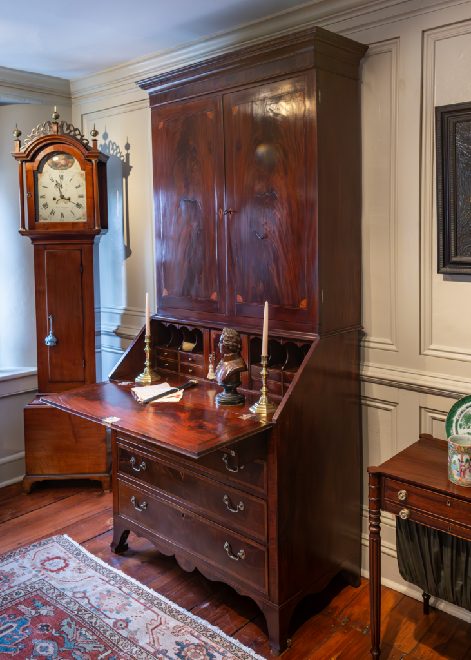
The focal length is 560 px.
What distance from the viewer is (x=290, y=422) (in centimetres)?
212

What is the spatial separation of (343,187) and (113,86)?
2031 millimetres

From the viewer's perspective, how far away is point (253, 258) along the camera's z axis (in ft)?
7.83

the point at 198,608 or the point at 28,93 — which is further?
the point at 28,93

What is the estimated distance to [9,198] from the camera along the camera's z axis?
3.82m

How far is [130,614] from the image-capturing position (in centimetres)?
236

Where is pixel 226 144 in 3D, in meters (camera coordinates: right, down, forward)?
(-0.04, -0.80, 2.43)

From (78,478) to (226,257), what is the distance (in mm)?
1885

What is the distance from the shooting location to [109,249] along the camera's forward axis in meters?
3.85

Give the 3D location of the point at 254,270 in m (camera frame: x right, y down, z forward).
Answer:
(0.08, -0.25, 2.39)

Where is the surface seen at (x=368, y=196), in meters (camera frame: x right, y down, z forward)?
(0.58, -0.58, 2.43)

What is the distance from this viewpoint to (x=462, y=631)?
7.37 feet

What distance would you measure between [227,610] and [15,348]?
240cm

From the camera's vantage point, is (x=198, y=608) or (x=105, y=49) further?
(x=105, y=49)

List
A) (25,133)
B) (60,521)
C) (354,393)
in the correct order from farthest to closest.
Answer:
1. (25,133)
2. (60,521)
3. (354,393)

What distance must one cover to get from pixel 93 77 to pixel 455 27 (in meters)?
2.43

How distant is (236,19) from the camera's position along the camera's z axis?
2.72 metres

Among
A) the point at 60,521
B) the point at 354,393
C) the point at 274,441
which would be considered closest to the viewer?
the point at 274,441

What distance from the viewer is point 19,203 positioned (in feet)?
12.6

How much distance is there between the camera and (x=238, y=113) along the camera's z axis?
2.36 m

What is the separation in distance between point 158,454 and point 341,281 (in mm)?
1115

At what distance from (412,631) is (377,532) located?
58 centimetres

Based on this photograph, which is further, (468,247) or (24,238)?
(24,238)
